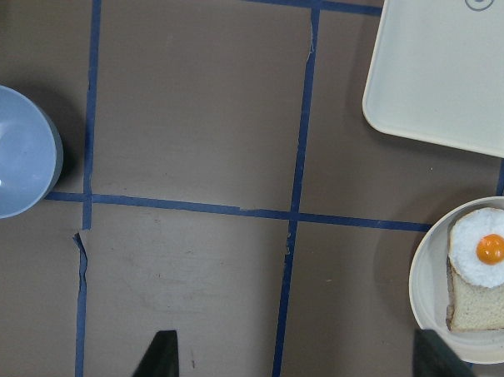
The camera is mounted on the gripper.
1. Would you say the fried egg is left or right of the gripper?
right
2. quick check: the bread left or right of the tool tip
right
3. How far in the gripper's pointing direction does the bread lie beyond the fingertips? Round it.
28 cm
